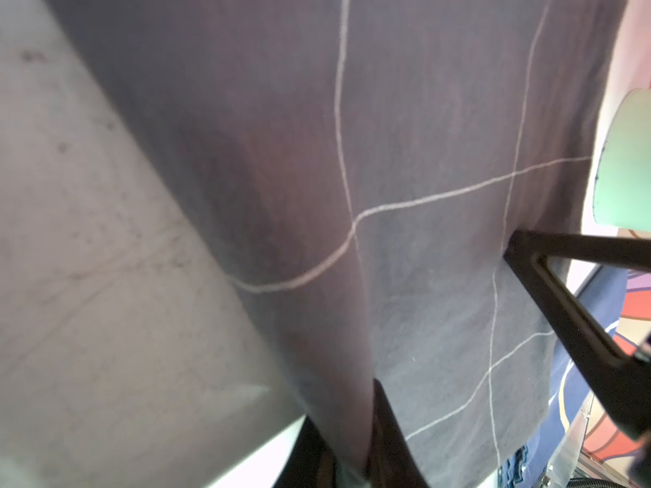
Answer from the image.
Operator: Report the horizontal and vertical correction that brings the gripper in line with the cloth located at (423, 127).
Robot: right: 21 mm and up: 80 mm
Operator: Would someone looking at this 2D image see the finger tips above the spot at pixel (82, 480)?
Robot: yes
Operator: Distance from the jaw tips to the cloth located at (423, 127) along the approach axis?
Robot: 19 mm
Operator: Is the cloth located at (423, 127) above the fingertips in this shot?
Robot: yes
